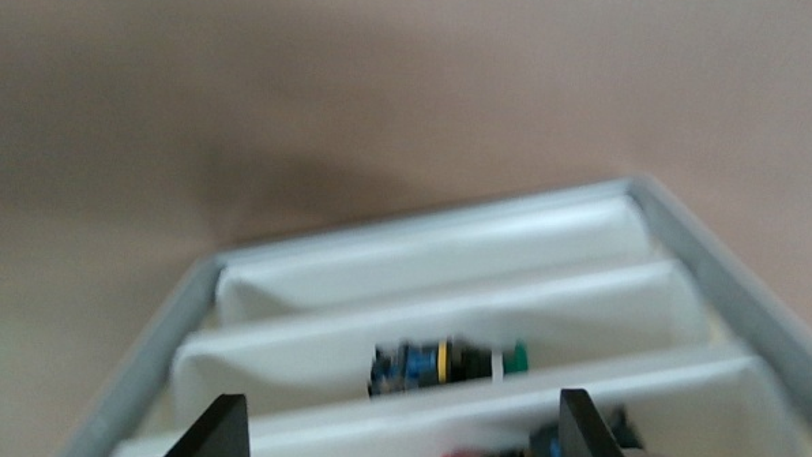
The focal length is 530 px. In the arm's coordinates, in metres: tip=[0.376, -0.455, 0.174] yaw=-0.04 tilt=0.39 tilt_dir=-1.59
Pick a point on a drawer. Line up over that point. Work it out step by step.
Drawer: at (450, 278)
Where the gripper would land: (418, 173)
Gap right in the image: about 0.017 m
Gap up in the image: about -0.059 m
Image right, in the arm's axes = (cos(yaw), sin(yaw)) = (cos(-0.04), sin(-0.04)) = (0.999, -0.040)
Image up, in the arm's axes = (-sin(yaw), cos(yaw)) = (0.040, 0.999)
Move = gap right * image right + gap up * image up = 0.017 * (0.999, -0.040) + (-0.059) * (0.040, 0.999) = (0.015, -0.060) m
Goal = tip + move = (0.376, -0.455) + (0.015, -0.060) = (0.391, -0.515) m
Distance to move = sqrt(0.015^2 + (-0.060)^2) = 0.062 m
Lined up already (within 0.02 m)? 0.062 >= 0.02, so no
